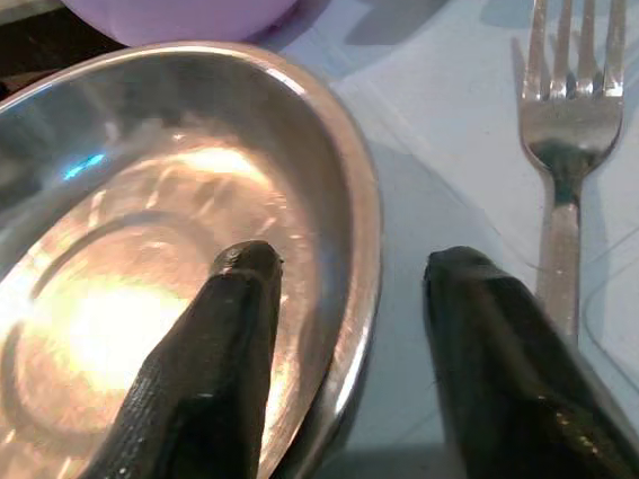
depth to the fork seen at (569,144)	11.1 cm.
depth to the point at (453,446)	8.2 cm.
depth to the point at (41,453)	12.0 cm.
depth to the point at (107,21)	16.6 cm.
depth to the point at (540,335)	7.0 cm.
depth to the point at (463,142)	12.6 cm.
